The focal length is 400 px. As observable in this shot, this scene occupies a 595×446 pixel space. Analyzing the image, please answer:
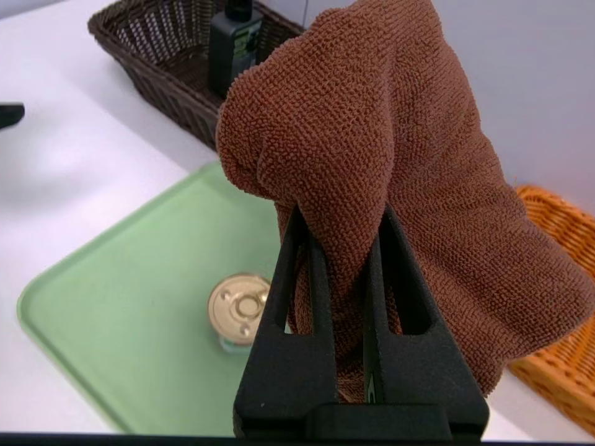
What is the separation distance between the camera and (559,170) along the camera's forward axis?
411 millimetres

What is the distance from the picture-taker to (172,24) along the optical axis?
54.7cm

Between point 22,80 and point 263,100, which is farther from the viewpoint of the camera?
point 22,80

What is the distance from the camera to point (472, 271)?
122 millimetres

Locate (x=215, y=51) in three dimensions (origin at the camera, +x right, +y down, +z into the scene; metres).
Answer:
(-0.100, -0.211, 0.495)

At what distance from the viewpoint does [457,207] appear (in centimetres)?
12.7

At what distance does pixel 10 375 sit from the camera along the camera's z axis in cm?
32.8

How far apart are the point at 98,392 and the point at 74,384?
0.02 metres

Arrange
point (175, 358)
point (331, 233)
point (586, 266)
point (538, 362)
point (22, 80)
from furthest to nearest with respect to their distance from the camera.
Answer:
point (22, 80) > point (586, 266) > point (175, 358) > point (538, 362) > point (331, 233)

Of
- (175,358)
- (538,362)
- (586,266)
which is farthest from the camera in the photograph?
(586,266)

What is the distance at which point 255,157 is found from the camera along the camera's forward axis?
0.10 m

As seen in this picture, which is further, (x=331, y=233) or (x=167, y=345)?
(x=167, y=345)

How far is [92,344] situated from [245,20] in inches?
15.09

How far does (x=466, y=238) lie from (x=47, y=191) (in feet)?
1.48

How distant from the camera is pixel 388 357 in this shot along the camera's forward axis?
0.234 feet

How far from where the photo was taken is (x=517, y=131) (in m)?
0.41

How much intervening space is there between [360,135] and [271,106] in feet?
0.07

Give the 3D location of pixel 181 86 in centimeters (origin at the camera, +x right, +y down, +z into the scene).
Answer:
(-11.9, -14.1, 41.6)

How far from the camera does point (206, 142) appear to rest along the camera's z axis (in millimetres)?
501

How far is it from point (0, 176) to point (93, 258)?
0.510 ft

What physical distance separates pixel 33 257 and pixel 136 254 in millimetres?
95

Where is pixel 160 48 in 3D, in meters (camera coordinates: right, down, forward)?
(-0.186, -0.238, 0.547)

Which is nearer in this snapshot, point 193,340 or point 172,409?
point 172,409
